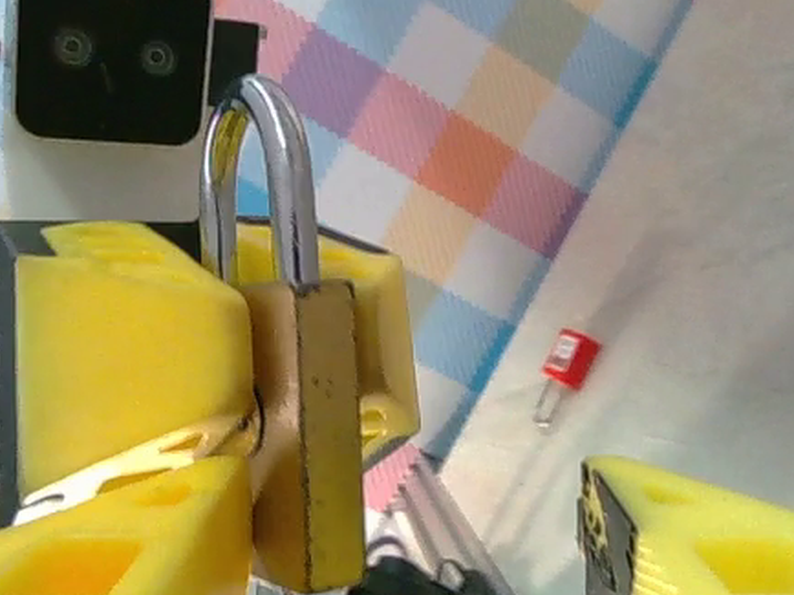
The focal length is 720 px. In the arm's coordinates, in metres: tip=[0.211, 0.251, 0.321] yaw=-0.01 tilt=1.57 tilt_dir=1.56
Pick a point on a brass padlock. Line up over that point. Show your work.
Brass padlock: at (306, 465)
Going straight down, the gripper lands at: (416, 493)
Error right in the picture ≈ -0.002 m
Error up in the picture ≈ -0.002 m
Picture right, in the arm's axes = (cos(yaw), sin(yaw)) = (cos(-0.01), sin(-0.01)) = (1.000, -0.010)
Picture up, in the arm's axes = (-sin(yaw), cos(yaw)) = (0.010, 1.000)
Move = error right × picture right + error up × picture up = -0.002 × (1.000, -0.010) + (-0.002) × (0.010, 1.000) = (-0.002, -0.002) m
Target = tip + move = (0.211, 0.251) + (-0.002, -0.002) = (0.209, 0.249) m
Length of the move = √((-0.002)² + (-0.002)²) = 0.003 m
Lined up already (within 0.02 m)? 0.003 < 0.02, so yes
